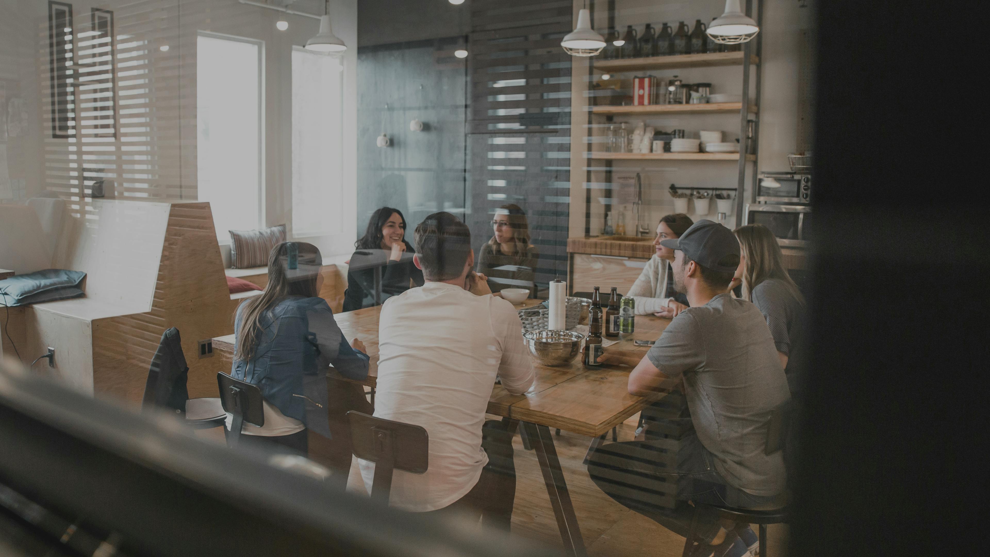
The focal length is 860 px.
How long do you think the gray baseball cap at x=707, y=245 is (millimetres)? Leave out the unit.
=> 221
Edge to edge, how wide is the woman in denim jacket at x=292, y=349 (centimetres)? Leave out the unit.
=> 50
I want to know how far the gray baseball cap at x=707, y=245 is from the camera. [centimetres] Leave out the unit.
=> 235
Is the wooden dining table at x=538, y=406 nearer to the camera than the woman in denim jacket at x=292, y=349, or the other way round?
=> wooden dining table
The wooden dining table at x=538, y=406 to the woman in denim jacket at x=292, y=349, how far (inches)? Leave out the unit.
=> 44
